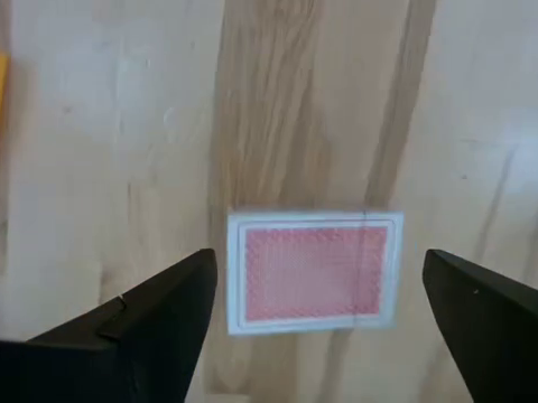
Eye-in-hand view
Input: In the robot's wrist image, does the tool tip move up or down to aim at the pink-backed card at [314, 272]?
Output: down
